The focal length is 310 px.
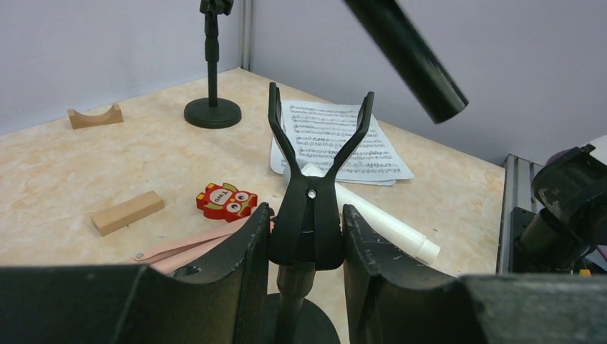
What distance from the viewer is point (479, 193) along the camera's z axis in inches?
21.21

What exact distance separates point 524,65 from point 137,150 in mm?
716

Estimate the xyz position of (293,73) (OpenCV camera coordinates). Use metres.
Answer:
(-0.041, -0.271, 0.852)

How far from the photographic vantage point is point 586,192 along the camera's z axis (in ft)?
1.078

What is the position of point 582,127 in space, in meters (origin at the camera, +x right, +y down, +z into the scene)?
(0.526, -0.085, 0.588)

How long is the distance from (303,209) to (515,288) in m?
0.104

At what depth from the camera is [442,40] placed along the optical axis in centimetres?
63.8

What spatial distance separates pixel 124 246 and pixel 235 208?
0.426 feet

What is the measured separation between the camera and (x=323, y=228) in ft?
0.425

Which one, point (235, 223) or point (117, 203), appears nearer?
point (235, 223)

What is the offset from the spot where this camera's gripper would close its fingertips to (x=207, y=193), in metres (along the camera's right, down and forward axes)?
(-0.134, 0.008, 0.259)

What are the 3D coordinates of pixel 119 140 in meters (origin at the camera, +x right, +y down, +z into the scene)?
(-0.310, -0.051, 0.502)

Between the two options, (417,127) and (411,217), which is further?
(417,127)

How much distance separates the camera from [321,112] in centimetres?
70.1

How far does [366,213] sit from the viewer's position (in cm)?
40.5

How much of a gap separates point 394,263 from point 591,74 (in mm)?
701

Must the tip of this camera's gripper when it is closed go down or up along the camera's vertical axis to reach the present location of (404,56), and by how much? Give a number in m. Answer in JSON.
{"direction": "up", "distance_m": 0.114}

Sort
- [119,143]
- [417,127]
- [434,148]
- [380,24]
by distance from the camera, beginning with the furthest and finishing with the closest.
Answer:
[417,127] > [434,148] > [119,143] > [380,24]

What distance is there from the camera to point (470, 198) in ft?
1.710

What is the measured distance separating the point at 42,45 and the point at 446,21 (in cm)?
72.8

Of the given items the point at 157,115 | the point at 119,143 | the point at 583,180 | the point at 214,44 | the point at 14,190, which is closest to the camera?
the point at 583,180

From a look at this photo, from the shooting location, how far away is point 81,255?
326 millimetres

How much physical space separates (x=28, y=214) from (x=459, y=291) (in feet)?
1.547

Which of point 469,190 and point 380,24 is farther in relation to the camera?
point 469,190

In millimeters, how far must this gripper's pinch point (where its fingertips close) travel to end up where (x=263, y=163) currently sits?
374

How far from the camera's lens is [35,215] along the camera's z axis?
14.09 inches

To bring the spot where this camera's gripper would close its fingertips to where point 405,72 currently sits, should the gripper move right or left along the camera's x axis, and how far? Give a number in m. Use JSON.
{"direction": "right", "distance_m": 0.082}
